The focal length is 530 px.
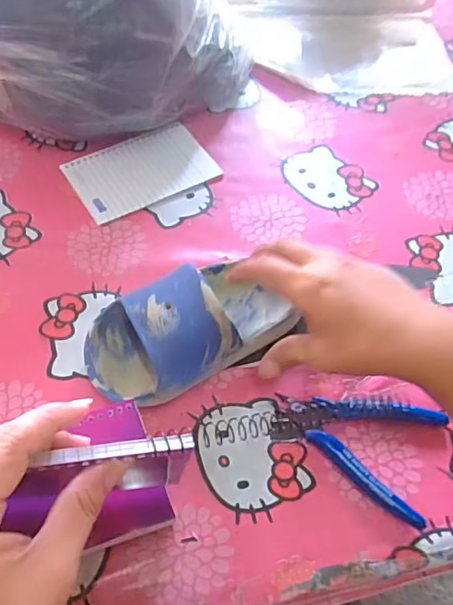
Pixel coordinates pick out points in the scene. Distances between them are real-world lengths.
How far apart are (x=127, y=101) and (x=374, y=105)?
27.8cm

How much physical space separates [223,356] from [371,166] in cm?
28.3

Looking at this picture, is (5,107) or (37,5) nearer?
(37,5)

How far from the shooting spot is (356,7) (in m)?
0.763

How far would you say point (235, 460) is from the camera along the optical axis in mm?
363

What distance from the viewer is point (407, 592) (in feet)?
3.714

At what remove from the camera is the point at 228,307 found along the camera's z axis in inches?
16.71

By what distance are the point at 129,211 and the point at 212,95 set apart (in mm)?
159

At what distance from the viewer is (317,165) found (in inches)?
21.58

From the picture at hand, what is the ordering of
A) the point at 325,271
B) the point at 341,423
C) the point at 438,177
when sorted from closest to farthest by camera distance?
the point at 325,271, the point at 341,423, the point at 438,177

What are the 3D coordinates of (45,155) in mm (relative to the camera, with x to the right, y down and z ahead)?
(-174, -137, 505)

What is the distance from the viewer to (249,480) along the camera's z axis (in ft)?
1.167

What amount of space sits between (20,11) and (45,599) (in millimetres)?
407

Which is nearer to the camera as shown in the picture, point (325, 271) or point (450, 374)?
point (450, 374)

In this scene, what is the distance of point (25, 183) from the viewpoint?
0.480 metres

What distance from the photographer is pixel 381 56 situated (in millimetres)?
667

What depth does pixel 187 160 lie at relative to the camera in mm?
521

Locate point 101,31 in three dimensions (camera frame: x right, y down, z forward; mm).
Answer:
(-98, -205, 427)

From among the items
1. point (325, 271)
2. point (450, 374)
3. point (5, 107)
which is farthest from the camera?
point (5, 107)

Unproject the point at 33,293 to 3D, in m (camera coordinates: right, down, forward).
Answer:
(-0.157, -0.006, 0.415)

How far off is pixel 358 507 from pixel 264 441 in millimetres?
75

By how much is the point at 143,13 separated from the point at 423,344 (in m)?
0.327

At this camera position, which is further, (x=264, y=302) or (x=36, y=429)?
(x=264, y=302)
